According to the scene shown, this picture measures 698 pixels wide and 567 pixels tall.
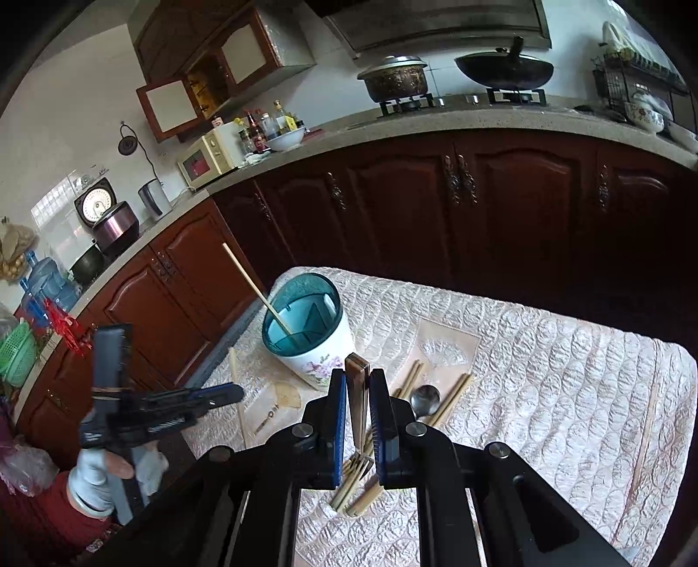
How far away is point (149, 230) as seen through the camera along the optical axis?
0.93 metres

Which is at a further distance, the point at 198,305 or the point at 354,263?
the point at 198,305

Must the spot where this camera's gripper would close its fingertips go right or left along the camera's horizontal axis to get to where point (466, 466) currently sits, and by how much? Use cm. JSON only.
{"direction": "right", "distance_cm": 3.1}

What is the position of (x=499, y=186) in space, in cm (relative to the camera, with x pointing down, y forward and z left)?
(-33.1, 58.2, -39.4)

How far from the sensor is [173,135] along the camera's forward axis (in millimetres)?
1008

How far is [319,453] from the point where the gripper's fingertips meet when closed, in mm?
62

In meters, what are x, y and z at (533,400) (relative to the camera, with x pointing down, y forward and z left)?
(0.114, 0.269, -0.230)

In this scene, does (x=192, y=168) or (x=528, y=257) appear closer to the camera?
(x=528, y=257)

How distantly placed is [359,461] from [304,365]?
140 mm

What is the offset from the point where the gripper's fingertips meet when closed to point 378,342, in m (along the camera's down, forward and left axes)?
(0.015, 0.297, -0.042)

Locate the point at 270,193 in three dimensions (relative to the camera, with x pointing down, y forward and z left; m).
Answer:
(-0.479, 0.999, 0.335)

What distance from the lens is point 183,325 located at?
1179 mm

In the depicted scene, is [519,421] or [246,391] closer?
[519,421]

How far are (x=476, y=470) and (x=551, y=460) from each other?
0.28 m

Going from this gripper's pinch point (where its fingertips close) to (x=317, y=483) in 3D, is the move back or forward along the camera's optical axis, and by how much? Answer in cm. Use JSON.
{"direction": "back", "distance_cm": 6.9}

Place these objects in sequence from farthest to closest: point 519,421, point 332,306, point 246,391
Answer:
point 246,391
point 332,306
point 519,421

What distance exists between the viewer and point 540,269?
26.74 inches

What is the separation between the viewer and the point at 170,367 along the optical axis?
3.716 feet

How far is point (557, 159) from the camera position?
0.44 metres

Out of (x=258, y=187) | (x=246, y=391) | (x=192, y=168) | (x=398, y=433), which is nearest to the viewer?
(x=398, y=433)

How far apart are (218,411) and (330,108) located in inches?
55.69

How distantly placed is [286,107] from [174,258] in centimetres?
103.6

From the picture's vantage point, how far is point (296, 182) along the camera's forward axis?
0.90m

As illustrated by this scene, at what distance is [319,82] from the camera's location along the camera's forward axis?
1003mm

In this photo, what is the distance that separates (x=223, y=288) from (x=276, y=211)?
22.53 inches

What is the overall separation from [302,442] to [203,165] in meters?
1.73

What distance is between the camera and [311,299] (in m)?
0.40
